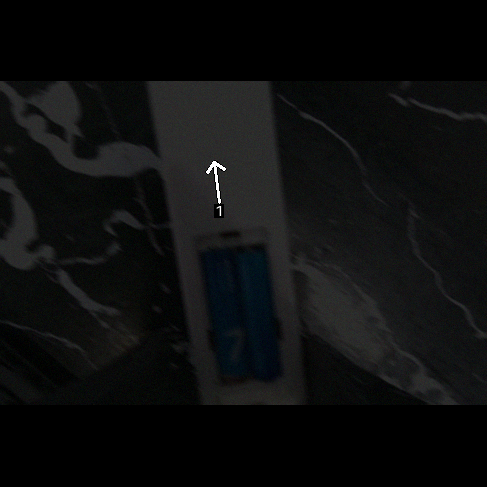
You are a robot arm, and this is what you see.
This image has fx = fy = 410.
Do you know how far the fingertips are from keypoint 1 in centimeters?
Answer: 6 centimetres.
